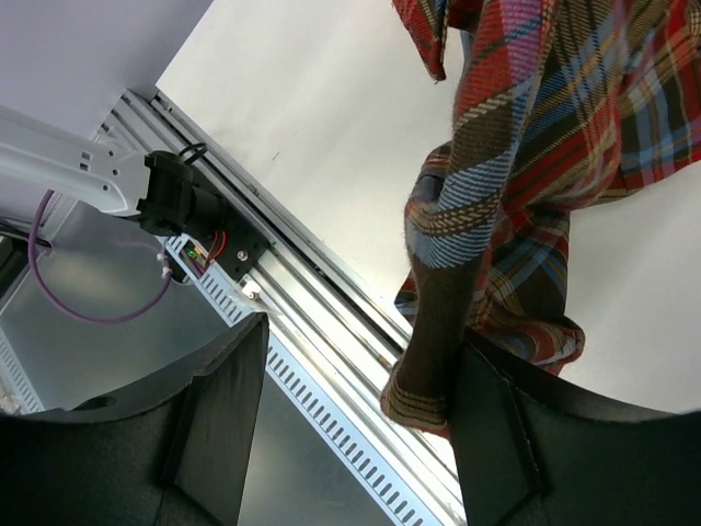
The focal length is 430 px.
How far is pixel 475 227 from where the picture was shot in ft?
0.301

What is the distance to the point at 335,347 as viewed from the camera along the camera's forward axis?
1.636ft

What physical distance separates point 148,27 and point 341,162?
418 millimetres

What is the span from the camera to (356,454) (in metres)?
0.470

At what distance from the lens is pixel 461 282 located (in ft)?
0.321

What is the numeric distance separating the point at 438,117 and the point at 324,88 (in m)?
0.164

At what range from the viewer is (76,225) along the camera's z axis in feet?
2.318

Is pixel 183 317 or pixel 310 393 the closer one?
pixel 310 393

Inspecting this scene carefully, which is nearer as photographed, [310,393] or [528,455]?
[528,455]

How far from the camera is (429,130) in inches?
19.49

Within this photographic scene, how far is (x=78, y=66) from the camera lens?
0.634 meters

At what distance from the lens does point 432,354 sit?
11.2 centimetres

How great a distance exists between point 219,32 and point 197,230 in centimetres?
32.9

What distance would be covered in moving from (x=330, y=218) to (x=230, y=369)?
433 millimetres

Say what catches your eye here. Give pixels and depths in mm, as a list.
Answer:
- sleeve (438, 330): 107 mm
- metal rail (328, 318): 508 mm

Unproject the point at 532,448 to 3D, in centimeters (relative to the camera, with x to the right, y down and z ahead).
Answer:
(2.9, 2.9, 6.9)

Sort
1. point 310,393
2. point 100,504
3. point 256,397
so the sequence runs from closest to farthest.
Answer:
1. point 100,504
2. point 256,397
3. point 310,393

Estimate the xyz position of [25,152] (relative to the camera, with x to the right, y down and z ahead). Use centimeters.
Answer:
(-27.3, -9.5, 35.1)
